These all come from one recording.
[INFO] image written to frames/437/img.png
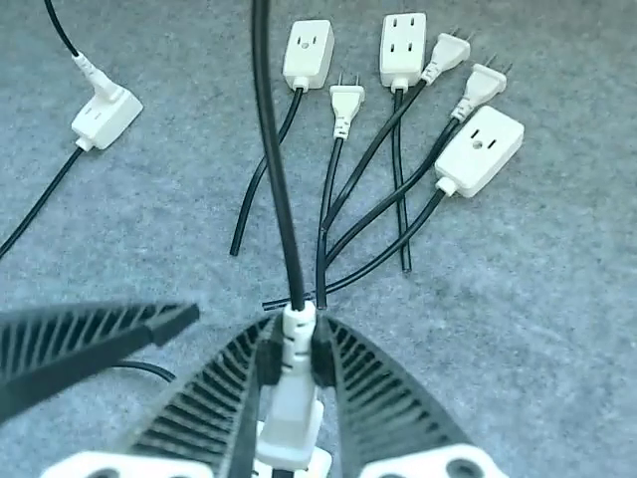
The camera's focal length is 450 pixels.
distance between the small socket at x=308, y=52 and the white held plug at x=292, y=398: 10.4 inches
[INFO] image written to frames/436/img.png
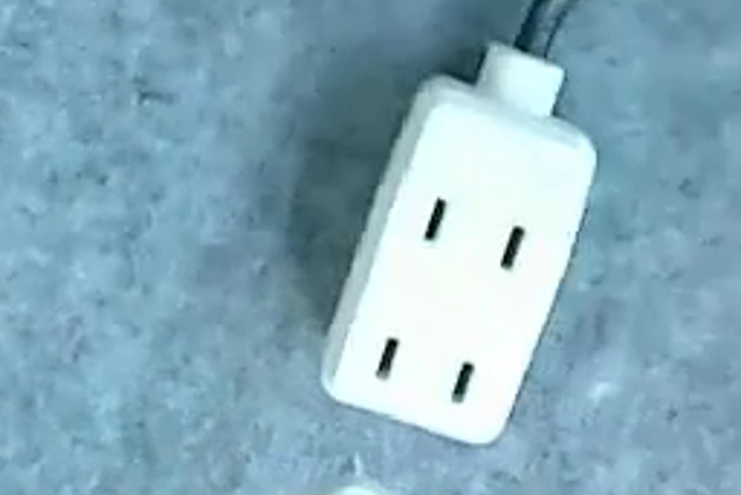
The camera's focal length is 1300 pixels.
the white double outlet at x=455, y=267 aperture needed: 1.2 inches
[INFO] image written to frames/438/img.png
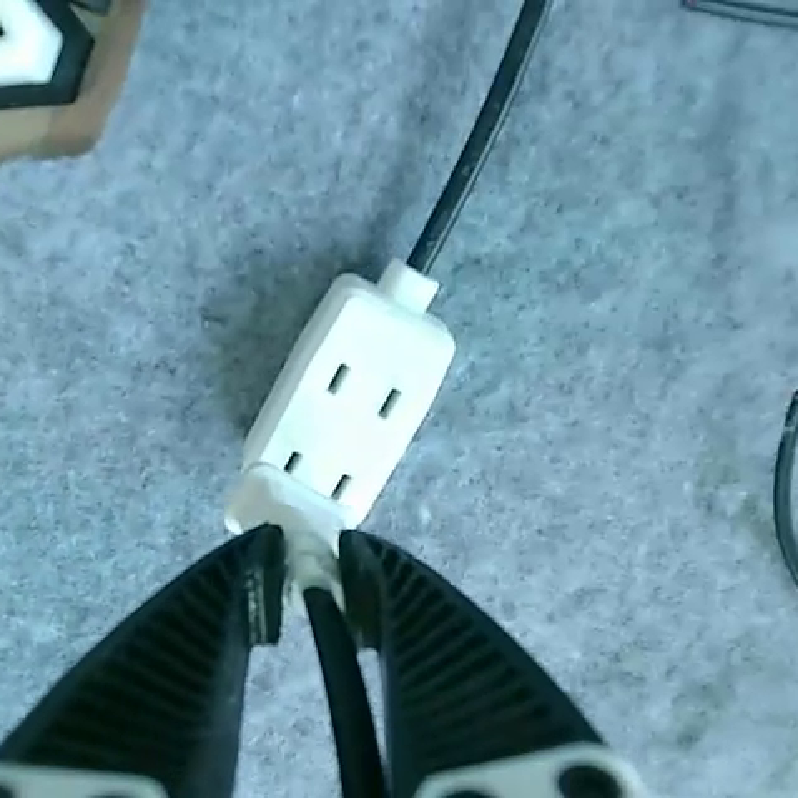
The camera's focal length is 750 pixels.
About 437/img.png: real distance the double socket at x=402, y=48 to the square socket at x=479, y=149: 3.7 inches
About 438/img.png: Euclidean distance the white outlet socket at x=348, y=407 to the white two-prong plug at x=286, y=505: 0.9 inches
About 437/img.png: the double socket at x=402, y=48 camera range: 11.8 inches
